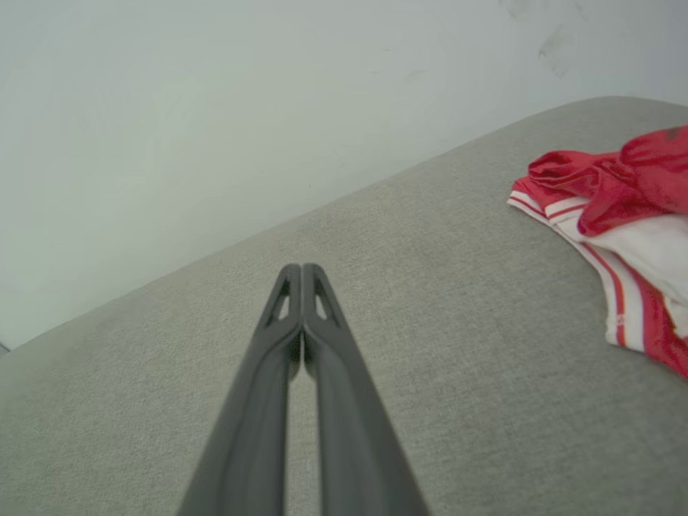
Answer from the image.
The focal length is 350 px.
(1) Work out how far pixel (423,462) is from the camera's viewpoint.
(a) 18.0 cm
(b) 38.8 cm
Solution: (a) 18.0 cm
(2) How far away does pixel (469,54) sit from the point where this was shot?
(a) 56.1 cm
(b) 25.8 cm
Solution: (a) 56.1 cm
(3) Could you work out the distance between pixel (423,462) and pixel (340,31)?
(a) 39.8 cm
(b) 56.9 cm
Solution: (b) 56.9 cm
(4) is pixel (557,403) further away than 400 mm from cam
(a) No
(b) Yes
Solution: (a) No
